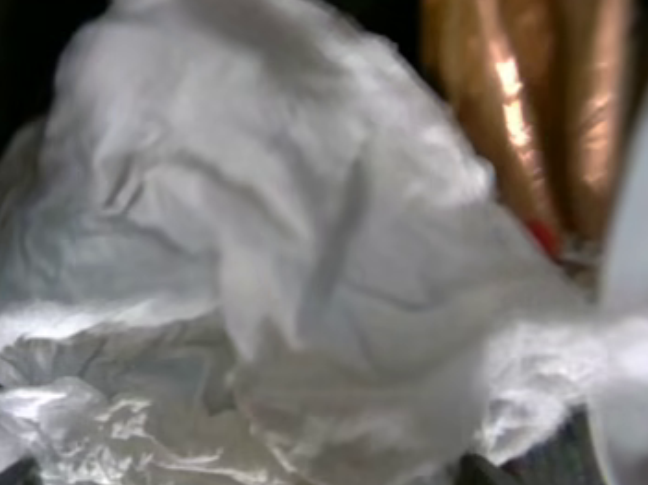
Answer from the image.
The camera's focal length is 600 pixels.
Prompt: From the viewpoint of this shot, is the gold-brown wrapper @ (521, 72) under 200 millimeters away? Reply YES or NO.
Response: YES

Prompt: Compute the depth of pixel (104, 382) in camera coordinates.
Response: Pixel (104, 382) has a depth from the camera of 93 millimeters.

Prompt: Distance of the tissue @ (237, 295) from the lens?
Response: From where the picture was taken, the tissue @ (237, 295) is about 97 millimeters away.

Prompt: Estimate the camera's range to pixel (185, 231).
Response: The range from the camera to pixel (185, 231) is 96 millimeters.

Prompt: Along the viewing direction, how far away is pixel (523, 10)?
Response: From the viewpoint of this photo, pixel (523, 10) is 103 millimeters away.

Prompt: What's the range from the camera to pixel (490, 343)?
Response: The distance from the camera to pixel (490, 343) is 100 millimeters.

